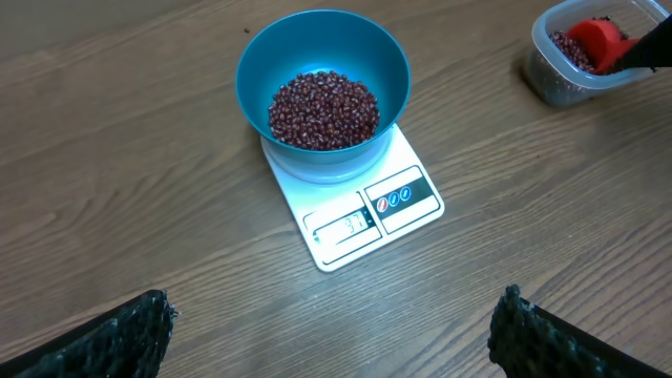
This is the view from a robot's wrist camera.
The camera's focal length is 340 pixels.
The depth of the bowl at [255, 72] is 34.8 centimeters.
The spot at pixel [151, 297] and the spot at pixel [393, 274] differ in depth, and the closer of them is the spot at pixel [151, 297].
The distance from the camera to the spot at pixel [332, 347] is 33.2 centimeters.
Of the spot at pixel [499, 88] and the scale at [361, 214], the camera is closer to the scale at [361, 214].
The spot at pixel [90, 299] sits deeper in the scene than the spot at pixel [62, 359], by 28.5 centimeters.
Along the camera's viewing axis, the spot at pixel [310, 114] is 37.2 centimeters out.
